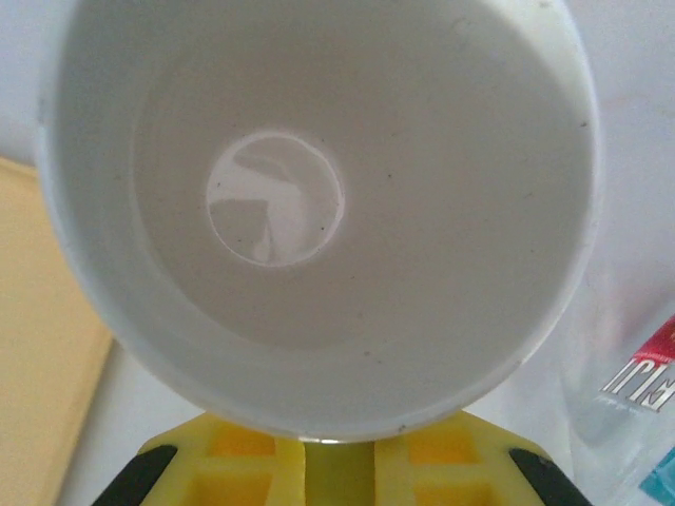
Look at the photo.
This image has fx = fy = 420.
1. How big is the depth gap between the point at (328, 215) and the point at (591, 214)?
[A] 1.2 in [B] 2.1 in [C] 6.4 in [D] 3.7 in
D
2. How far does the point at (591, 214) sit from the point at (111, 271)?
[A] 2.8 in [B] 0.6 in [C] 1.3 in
A
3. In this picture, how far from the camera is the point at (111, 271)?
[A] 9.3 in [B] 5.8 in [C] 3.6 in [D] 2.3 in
D
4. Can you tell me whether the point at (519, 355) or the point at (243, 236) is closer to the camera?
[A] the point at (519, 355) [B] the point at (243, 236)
A
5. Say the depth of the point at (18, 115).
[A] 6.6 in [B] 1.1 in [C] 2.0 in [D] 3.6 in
A
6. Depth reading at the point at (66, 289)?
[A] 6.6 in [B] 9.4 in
A
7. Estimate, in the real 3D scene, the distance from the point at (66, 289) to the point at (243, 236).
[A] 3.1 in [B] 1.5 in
A
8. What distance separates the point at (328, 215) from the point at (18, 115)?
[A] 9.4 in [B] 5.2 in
B
